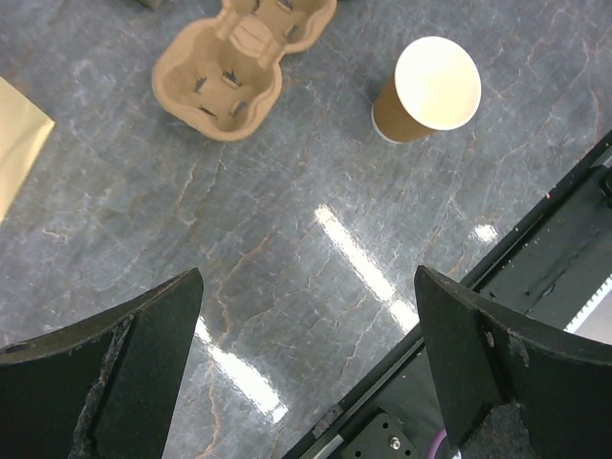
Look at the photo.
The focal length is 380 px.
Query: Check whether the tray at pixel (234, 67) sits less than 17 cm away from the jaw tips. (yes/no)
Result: no
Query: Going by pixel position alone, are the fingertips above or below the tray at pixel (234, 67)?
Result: below
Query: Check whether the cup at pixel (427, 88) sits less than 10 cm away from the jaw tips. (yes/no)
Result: no
